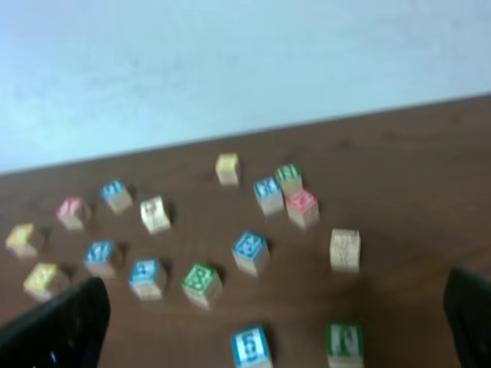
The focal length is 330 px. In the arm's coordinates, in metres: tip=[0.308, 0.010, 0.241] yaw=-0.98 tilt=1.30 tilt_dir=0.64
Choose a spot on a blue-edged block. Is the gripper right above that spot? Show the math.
Blue-edged block: pixel (250, 244)
Going straight down, the gripper lands: below the image
Offset right in the image ≈ -0.060 m
Offset up in the image ≈ 0.196 m
Image right, in the arm's axes = (cos(yaw), sin(yaw)) = (cos(-0.98), sin(-0.98)) = (0.557, -0.830)
Image up, in the arm's axes = (-sin(yaw), cos(yaw)) = (0.830, 0.557)
Move = offset right * image right + offset up * image up = -0.060 * (0.557, -0.830) + 0.196 * (0.830, 0.557) = (0.129, 0.159) m
Target = tip + move = (0.308, 0.010) + (0.129, 0.159) = (0.437, 0.169) m
Distance to move = sqrt(0.129^2 + 0.159^2) = 0.205 m
Lined up (within 0.02 m)? 0.205 >= 0.02, so no
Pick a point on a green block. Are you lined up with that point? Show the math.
Green block: pixel (344, 333)
Going straight down, the gripper lands: below the image
Offset right in the image ≈ 0.029 m
Offset up in the image ≈ 0.088 m
Image right, in the arm's axes = (cos(yaw), sin(yaw)) = (cos(-0.98), sin(-0.98)) = (0.557, -0.830)
Image up, in the arm's axes = (-sin(yaw), cos(yaw)) = (0.830, 0.557)
Move = offset right * image right + offset up * image up = 0.029 * (0.557, -0.830) + 0.088 * (0.830, 0.557) = (0.089, 0.025) m
Target = tip + move = (0.308, 0.010) + (0.089, 0.025) = (0.397, 0.035) m
Distance to move = sqrt(0.089^2 + 0.025^2) = 0.092 m
Lined up (within 0.02 m)? 0.092 >= 0.02, so no
